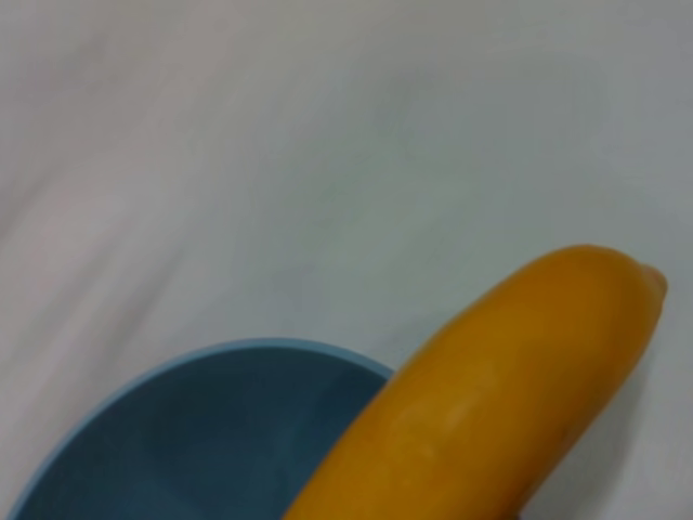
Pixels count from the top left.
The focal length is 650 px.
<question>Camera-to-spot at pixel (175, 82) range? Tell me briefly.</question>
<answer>15.0 in from the camera.</answer>
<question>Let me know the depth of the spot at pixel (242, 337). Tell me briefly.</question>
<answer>The depth is 11.1 in.</answer>
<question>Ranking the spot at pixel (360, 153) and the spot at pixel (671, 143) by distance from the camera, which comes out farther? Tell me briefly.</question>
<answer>The spot at pixel (360, 153) is the farther one.</answer>
